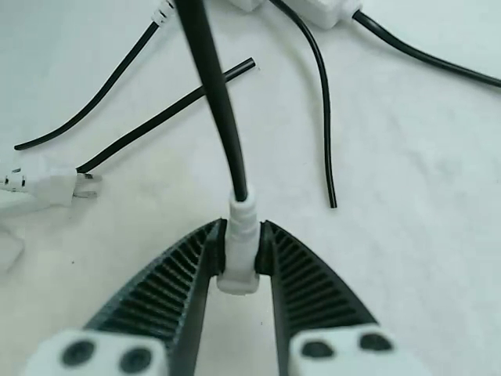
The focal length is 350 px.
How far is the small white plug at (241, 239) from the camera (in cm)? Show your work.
Real size ≈ 1.2 cm
Edges: (225, 237), (258, 242)
Size in pixels = sqrt((258 - 225)^2 + (242 - 237)^2) = 33 px
Distance = focal length * real size / size in pixels = 350 * 1.2 / 33 = 12.7 cm
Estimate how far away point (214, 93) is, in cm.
8.1
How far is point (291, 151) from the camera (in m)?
0.190
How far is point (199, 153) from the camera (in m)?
0.204
